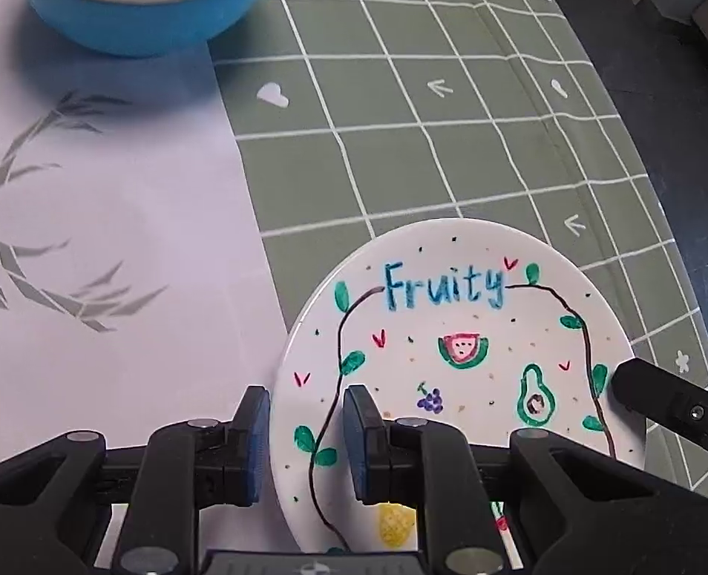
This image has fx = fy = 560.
How far back from the lens is point x=156, y=68?
=> 230 millimetres
Can you tell how far point x=369, y=90 is from the camera?
=> 269 millimetres
How far away from the viewer does point x=301, y=291 sit?
=> 218 millimetres
How far from point x=301, y=291 is point x=156, y=68?
=> 125 millimetres
the depth at point x=375, y=65?
=> 277 millimetres
How long would a straight line from point x=559, y=323 to point x=24, y=45 be?
=> 264 millimetres
I'd like the distance from the camera to point x=559, y=323.
=> 193 millimetres
